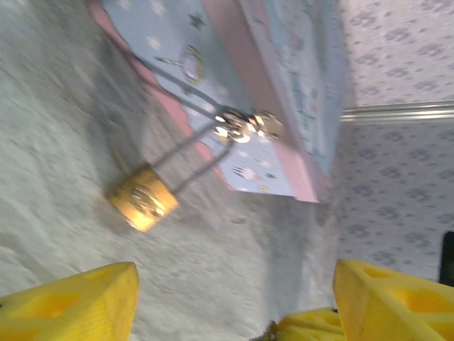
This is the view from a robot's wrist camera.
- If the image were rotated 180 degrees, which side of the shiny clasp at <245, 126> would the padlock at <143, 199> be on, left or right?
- right
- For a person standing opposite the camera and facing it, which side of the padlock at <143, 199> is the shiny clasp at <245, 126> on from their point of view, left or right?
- left
